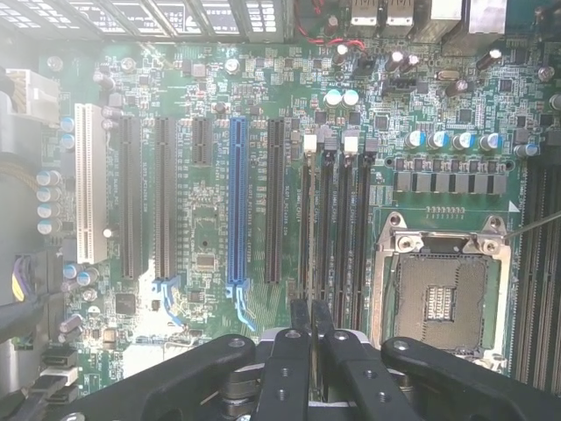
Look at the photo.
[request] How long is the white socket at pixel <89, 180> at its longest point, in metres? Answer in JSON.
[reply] {"result_m": 0.084}
